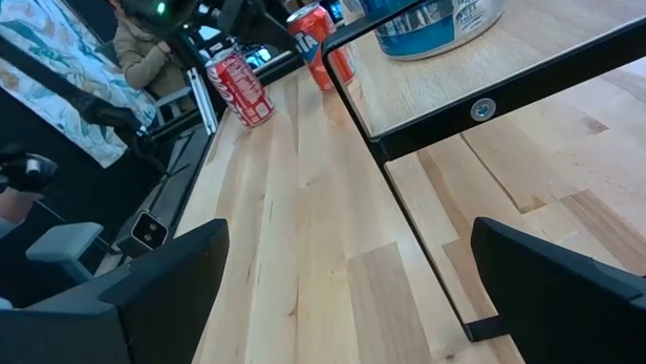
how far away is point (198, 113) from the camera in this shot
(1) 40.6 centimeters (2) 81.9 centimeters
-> 2
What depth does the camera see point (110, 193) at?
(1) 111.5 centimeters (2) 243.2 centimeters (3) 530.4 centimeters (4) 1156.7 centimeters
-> 2
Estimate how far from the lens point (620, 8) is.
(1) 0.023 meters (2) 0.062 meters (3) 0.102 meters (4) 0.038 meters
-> 3
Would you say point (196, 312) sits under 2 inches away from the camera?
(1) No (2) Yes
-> 1
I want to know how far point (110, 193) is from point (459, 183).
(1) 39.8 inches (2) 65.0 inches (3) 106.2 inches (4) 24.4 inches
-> 3
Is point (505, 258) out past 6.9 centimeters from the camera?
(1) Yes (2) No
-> 1
